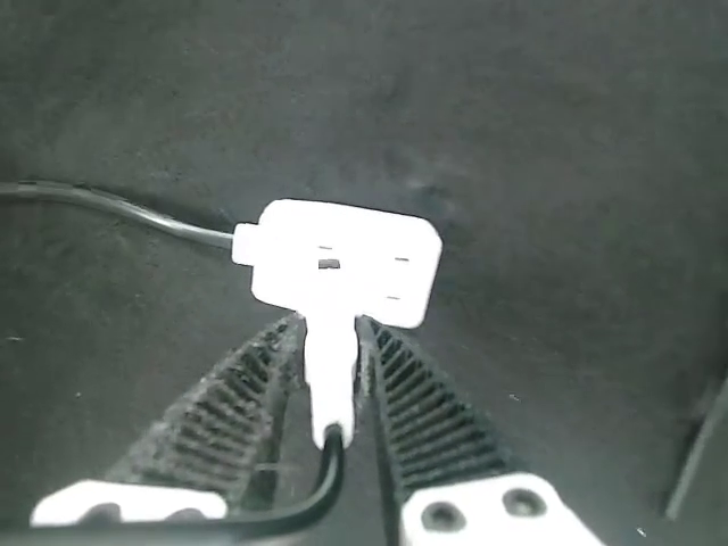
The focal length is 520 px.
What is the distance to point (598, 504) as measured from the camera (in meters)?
0.186

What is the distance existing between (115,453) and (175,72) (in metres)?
0.132

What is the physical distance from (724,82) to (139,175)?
0.563 ft

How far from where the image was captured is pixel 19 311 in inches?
6.71

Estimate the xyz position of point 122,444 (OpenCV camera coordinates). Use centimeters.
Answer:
(-8.3, 6.3, 18.4)

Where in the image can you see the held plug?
[330,387]

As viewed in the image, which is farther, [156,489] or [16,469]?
[16,469]

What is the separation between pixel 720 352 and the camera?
0.168 meters

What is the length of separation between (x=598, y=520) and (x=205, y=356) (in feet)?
0.500

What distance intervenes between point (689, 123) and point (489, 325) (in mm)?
82

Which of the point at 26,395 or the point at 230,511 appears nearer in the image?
the point at 230,511

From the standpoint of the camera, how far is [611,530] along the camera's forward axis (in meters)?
0.189

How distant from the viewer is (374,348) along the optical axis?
0.117m

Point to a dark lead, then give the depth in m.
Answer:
(125, 209), 0.160 m

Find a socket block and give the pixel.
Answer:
(337, 261)

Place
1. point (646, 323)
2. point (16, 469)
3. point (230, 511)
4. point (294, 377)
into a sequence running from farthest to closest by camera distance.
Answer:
point (16, 469) > point (646, 323) > point (294, 377) > point (230, 511)

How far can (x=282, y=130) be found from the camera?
0.152 metres

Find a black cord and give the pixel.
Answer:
(325, 477)

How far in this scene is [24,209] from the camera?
16.1 centimetres

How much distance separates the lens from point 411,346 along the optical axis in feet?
0.380

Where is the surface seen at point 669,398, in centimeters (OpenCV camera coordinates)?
(10.4, 4.4, 17.3)
